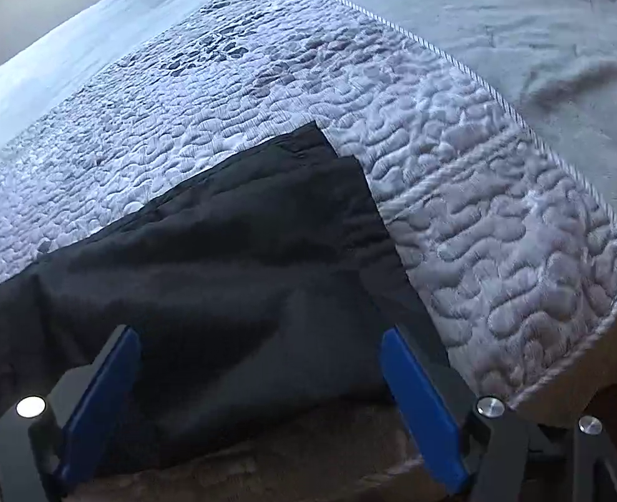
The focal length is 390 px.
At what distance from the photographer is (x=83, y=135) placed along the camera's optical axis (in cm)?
49.8

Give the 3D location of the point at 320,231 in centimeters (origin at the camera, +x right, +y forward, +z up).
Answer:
(0.9, 26.1, 1.3)

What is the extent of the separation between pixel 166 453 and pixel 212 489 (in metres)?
0.038

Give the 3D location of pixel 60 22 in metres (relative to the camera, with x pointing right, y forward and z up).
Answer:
(-1.282, 1.446, 1.219)

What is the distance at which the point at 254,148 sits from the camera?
0.323 metres

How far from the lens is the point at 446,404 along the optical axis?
0.082 meters

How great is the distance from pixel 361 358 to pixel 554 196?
0.187m

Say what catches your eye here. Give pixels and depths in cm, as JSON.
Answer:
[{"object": "pants", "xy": [234, 279], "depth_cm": 24.6}]

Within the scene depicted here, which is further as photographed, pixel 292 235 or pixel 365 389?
pixel 292 235

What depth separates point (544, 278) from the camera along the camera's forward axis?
0.212m

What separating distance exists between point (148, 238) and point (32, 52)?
1.392m

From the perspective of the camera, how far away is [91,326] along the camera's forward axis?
0.773ft

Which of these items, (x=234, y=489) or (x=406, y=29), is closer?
(x=234, y=489)

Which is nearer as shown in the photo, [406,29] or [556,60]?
[556,60]

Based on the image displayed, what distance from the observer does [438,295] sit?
23.5 centimetres

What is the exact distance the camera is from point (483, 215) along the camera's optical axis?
0.834ft

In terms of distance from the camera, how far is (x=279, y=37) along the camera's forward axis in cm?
47.1

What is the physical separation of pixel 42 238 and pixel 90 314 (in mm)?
217
